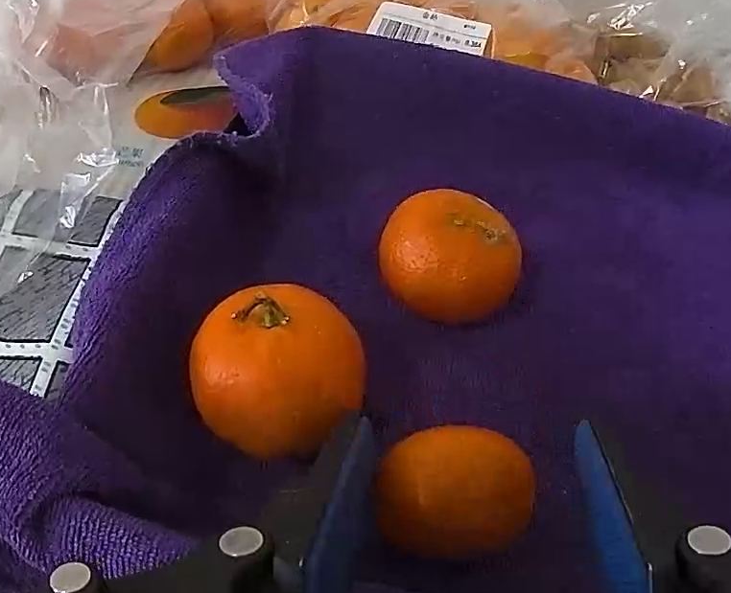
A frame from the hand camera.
Of the two, the surface at (641, 241) and the surface at (376, 482), the farther is the surface at (641, 241).
The straight-line distance between the surface at (350, 206) and the surface at (271, 296) is 3.0in.
The surface at (329, 31) lies at roughly 8.9in from the camera.
